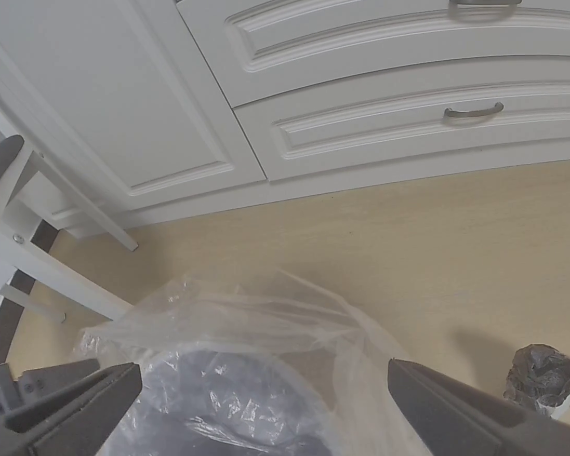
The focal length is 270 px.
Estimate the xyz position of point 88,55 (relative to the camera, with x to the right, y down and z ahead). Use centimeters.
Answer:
(-31.0, -28.3, 32.0)

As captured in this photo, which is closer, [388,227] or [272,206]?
[388,227]

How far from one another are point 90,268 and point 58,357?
0.956ft

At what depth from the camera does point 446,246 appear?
451 mm

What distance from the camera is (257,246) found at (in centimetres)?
57.8

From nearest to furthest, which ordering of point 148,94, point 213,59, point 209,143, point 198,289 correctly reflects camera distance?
point 213,59
point 148,94
point 209,143
point 198,289

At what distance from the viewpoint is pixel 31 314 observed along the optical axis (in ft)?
2.247

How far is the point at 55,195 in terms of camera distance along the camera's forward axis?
0.609m

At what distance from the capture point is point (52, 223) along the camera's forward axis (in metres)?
0.723

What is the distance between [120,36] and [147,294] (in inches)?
21.35

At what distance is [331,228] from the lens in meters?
0.549

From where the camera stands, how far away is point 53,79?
1.123 ft

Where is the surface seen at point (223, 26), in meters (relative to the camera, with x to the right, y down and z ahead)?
(-0.078, -0.274, 0.307)

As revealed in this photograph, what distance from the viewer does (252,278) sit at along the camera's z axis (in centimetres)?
53.6

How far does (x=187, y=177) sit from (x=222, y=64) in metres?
0.277

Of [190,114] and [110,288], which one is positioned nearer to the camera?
[190,114]

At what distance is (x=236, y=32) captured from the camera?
12.41 inches

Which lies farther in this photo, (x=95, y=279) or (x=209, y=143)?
(x=95, y=279)

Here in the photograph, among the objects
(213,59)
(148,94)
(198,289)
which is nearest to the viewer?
(213,59)

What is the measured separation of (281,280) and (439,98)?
42.4cm

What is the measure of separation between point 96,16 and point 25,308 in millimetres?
1036

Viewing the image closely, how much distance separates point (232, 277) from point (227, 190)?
0.649ft

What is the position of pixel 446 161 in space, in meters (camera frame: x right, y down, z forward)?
(0.328, -0.134, 0.500)
